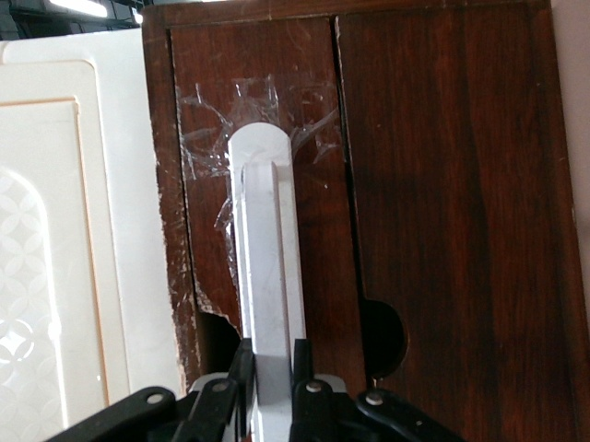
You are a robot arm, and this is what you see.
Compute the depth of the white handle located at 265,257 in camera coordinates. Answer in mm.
143 mm.
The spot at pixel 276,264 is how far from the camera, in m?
0.143 m.
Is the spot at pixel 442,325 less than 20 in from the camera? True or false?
True.
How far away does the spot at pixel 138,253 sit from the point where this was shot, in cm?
18.6 cm.
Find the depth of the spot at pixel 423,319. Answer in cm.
18.0 cm.
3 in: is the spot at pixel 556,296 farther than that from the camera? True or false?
True.
